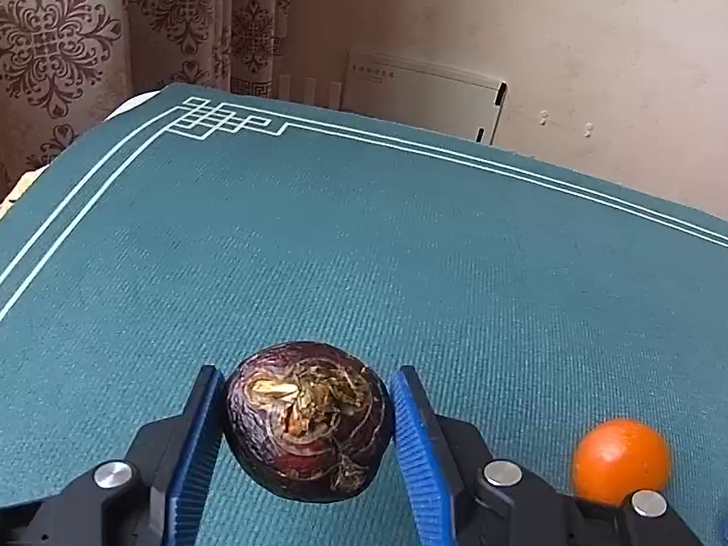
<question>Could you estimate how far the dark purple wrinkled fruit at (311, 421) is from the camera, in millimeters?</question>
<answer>102 mm</answer>
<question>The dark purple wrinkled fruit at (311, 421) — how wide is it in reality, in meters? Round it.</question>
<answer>0.04 m</answer>
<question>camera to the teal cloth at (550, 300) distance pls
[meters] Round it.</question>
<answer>0.24 m</answer>
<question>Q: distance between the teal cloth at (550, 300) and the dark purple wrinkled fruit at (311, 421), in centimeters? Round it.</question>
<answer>19 cm</answer>
